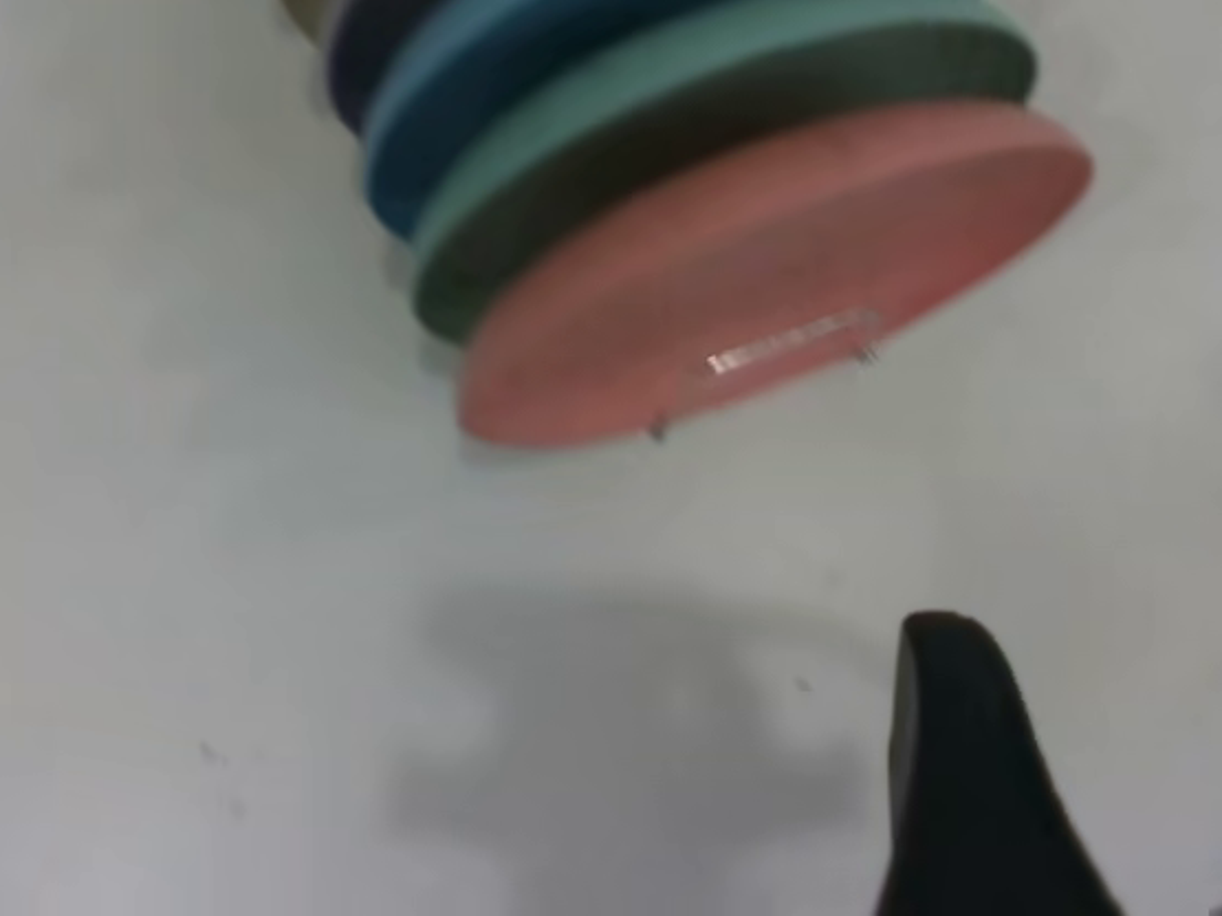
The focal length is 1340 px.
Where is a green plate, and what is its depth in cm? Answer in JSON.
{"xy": [756, 67], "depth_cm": 31.7}
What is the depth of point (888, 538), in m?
0.503
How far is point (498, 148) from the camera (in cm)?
34.2
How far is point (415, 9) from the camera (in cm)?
35.1
